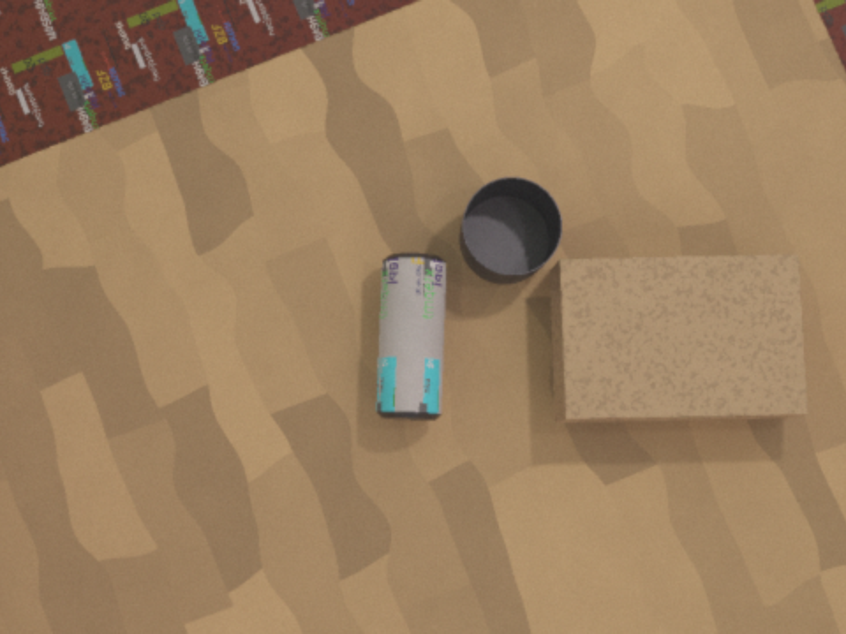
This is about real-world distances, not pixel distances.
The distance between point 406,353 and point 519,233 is 153 mm.
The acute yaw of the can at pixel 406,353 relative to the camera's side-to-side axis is 88°.
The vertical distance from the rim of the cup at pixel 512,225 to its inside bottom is 64 mm.
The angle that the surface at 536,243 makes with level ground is 1°.
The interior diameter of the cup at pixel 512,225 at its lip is 78 mm.
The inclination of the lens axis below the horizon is 83°.
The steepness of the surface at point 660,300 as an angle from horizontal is 0°.
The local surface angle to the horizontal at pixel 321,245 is 0°.
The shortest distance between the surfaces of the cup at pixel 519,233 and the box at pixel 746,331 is 6 mm.
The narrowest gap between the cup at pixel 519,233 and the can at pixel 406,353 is 17 mm.
